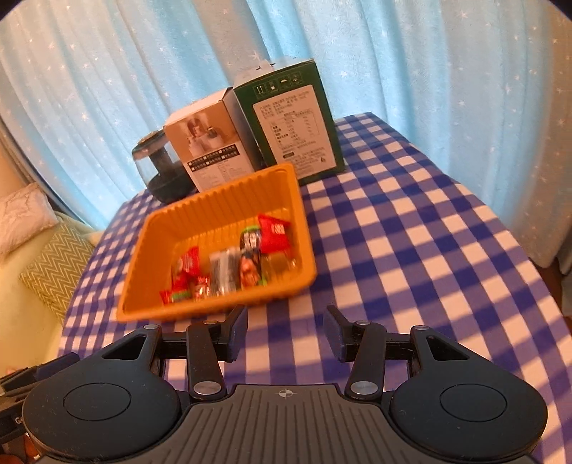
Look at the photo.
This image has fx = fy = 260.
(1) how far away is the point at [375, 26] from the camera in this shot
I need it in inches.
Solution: 19.0 inches.
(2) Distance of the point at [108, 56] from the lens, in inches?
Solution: 21.6 inches.
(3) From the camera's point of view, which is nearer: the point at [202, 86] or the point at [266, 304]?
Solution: The point at [266, 304].
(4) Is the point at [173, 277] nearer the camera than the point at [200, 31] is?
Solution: Yes.
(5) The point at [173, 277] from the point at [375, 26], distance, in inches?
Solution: 29.2 inches.
